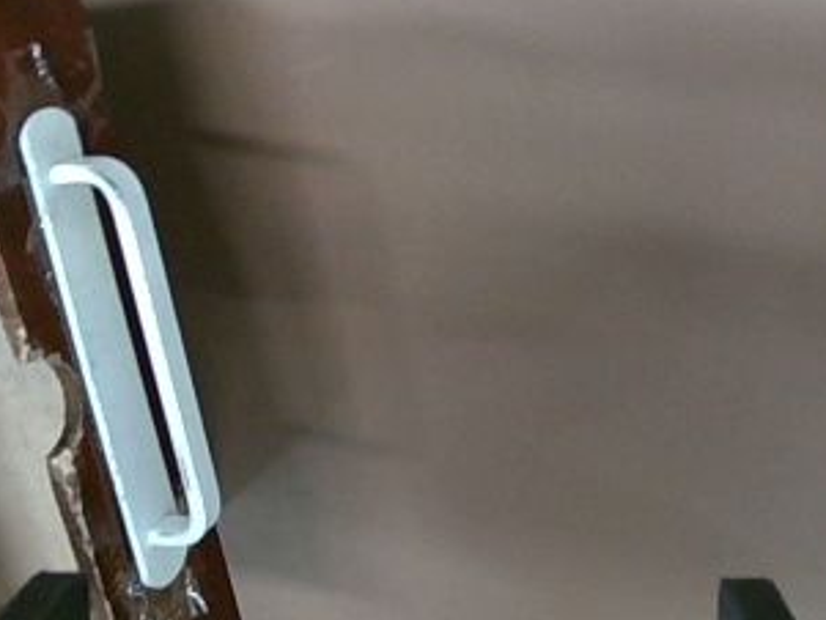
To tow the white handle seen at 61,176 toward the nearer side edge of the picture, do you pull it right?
No.
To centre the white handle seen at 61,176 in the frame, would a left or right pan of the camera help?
Left.
